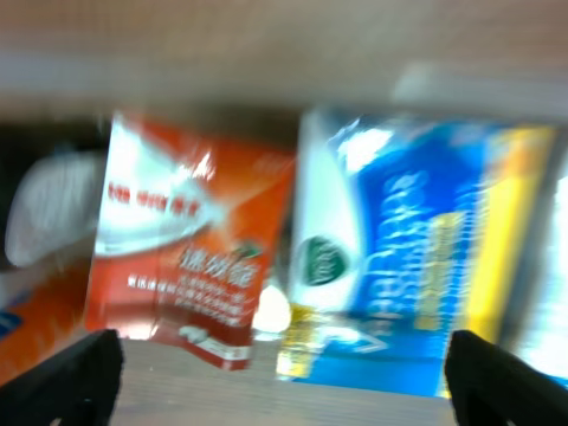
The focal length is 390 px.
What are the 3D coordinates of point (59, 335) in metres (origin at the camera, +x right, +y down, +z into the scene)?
(-0.087, 0.048, 0.147)

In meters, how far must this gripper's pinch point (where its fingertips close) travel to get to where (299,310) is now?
0.055

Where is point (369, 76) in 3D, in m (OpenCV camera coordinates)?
(0.036, -0.057, 0.159)

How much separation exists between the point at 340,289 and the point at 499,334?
6.3cm

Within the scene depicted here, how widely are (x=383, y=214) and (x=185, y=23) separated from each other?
11.2cm

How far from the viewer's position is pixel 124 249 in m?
0.139

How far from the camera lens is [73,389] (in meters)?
0.075

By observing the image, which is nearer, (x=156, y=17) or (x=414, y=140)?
(x=414, y=140)

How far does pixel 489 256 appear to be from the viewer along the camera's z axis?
0.459ft

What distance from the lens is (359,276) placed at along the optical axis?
0.475 ft

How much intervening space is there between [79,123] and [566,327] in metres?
0.210

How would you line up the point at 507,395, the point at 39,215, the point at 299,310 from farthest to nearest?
1. the point at 299,310
2. the point at 39,215
3. the point at 507,395

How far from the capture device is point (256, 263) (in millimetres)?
140

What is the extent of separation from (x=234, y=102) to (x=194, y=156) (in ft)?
0.144

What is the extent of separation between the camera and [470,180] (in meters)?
0.135

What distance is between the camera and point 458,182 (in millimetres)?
135

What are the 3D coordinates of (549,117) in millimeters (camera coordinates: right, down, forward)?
(110, -40, 159)

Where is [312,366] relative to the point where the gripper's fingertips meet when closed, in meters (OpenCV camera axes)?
(0.013, 0.028, 0.061)

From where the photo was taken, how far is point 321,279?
0.145m

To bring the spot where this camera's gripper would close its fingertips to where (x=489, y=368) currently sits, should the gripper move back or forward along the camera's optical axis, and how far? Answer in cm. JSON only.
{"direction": "back", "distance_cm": 1.9}

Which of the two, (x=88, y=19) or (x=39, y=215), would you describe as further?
(x=88, y=19)

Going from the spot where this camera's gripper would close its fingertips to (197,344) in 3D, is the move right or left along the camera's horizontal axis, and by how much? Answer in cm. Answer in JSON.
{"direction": "left", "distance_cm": 3.1}

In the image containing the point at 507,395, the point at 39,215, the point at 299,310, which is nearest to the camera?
the point at 507,395

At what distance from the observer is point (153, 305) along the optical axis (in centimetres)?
14.4

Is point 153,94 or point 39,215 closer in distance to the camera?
point 39,215

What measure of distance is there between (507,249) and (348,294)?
0.059m

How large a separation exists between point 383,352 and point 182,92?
0.447 feet
